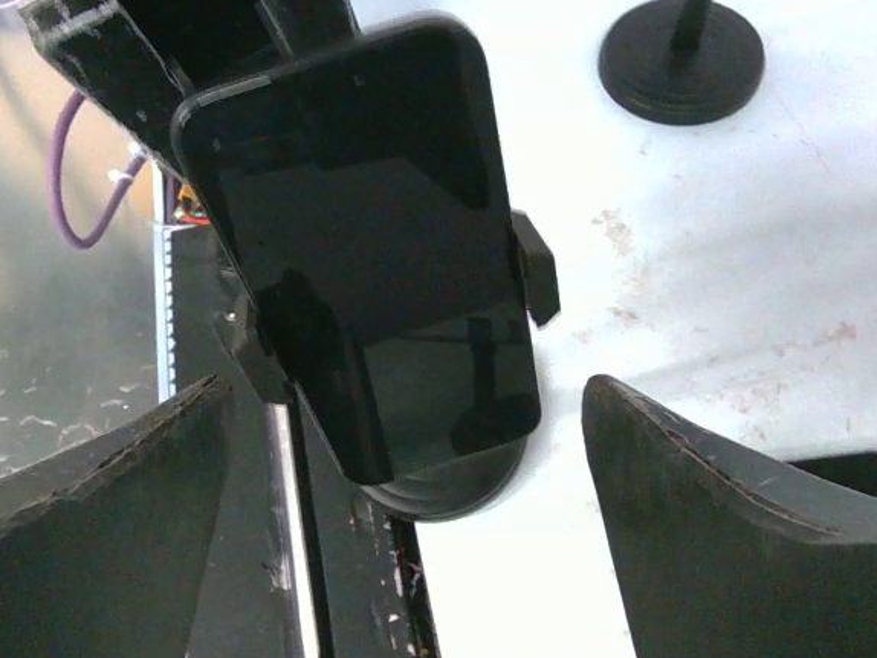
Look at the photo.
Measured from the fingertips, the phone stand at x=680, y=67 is 0.409 metres away.
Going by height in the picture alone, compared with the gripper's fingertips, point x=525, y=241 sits higher.
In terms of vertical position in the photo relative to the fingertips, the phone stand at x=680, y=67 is further up.
